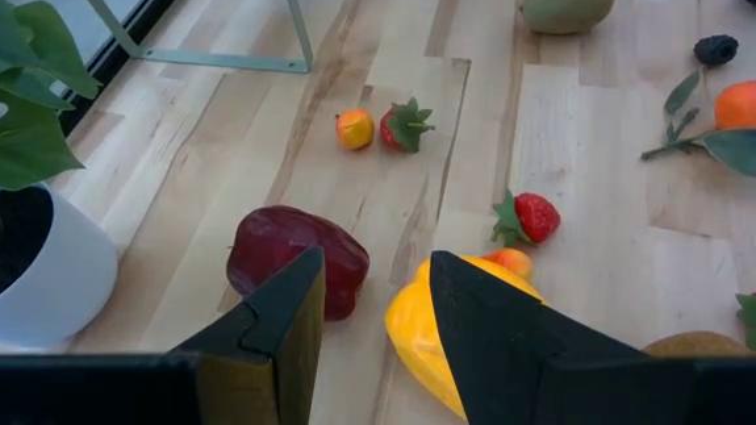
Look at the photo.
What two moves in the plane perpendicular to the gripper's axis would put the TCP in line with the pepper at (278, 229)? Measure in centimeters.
It's 4.6 centimeters left and 4.8 centimeters down in the gripper's frame.
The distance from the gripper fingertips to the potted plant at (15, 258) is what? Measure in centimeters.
About 24.7 centimeters.
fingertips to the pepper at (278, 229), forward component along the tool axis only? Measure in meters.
0.126 meters in the pointing direction.
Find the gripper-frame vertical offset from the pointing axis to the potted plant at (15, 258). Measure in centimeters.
The gripper should go 6.7 centimeters down.
